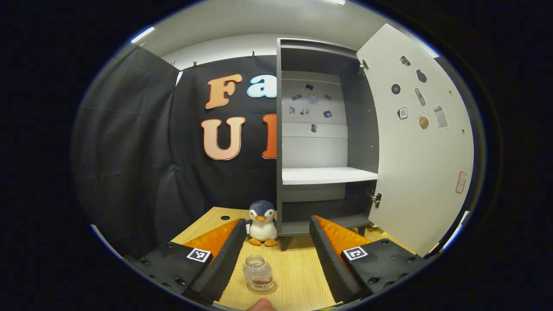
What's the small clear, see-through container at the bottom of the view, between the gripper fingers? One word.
Jar
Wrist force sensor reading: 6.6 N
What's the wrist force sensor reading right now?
It reads 6.6 N.
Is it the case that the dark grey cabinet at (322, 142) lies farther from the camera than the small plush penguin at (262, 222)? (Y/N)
Y
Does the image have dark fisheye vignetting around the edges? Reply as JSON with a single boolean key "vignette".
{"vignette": true}
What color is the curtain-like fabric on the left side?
The fabric on the left is black.
